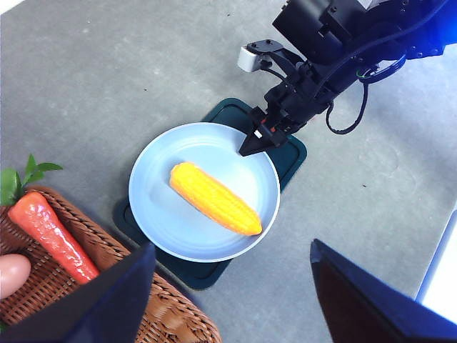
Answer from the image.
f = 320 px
- To line the hand up with the wicker basket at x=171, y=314, how far left or right, and how far up or down?
Options: left 69 mm / up 200 mm | right 69 mm / down 200 mm | left 69 mm / down 200 mm | right 69 mm / up 200 mm
- left 69 mm / down 200 mm
- To line the hand up with the pinkish-brown egg, how far left or right, and how far up or down?
Options: left 244 mm / down 160 mm | right 244 mm / down 160 mm | left 244 mm / up 160 mm | right 244 mm / up 160 mm
- left 244 mm / down 160 mm
- Is the target, the flat black tray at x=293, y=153, left or right of where the fingers are?
Options: right | left
- right
- Advance the TCP 560 mm along its approach direction: would it remain short of the light-blue plate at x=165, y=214?
Options: No | Yes
- No
- Would moving the gripper 100 mm in its pointing direction leave it still before the carrot?
Options: No | Yes
- Yes
- Project the fingertip-to-flat black tray vector onto the approach axis: how long is it?
Options: 199 mm | 374 mm | 703 mm
- 374 mm
- Please estimate the fingertips' distance from the orange-yellow corn.
Options: 65 mm | 137 mm | 287 mm
- 287 mm
